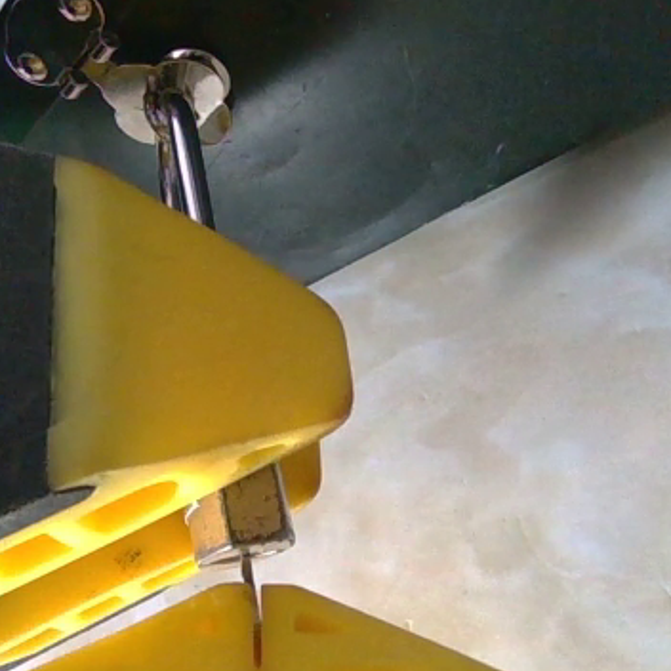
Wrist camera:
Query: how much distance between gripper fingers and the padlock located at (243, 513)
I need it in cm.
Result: About 1.7 cm
